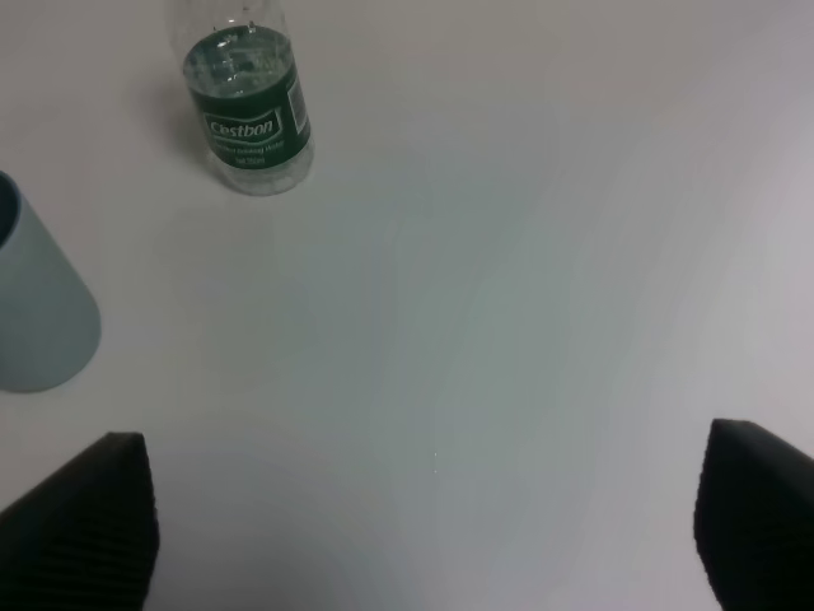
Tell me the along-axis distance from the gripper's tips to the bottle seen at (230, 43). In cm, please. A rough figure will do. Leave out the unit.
28

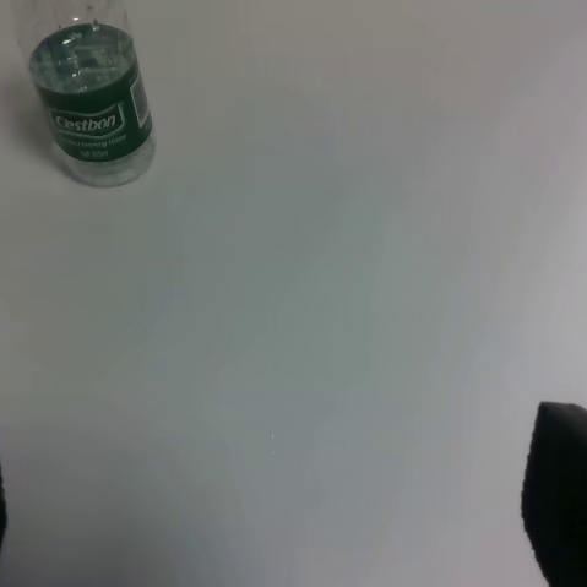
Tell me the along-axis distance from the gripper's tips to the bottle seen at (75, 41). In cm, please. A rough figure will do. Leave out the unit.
28

